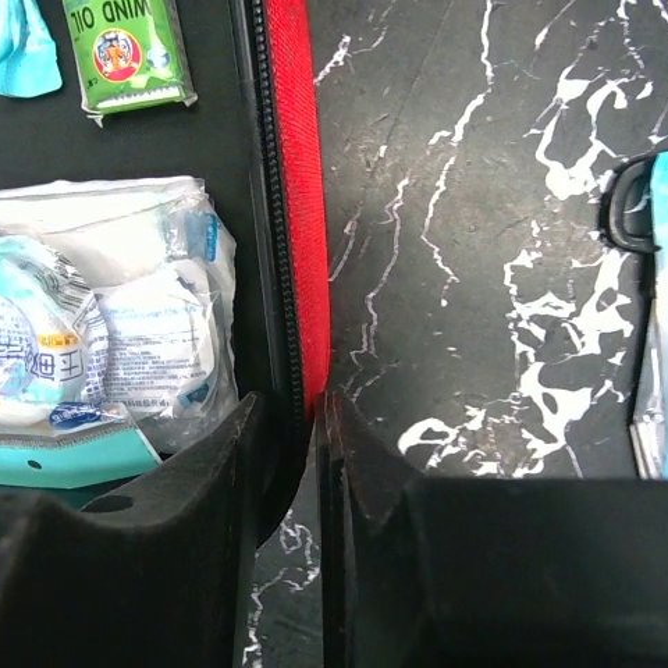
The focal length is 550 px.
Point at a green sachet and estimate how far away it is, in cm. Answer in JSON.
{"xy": [128, 41], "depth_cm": 16.8}
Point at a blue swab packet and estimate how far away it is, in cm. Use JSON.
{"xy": [22, 66], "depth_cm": 18.6}
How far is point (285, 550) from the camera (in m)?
0.230
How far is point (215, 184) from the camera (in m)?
0.192
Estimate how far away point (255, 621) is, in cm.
23.9
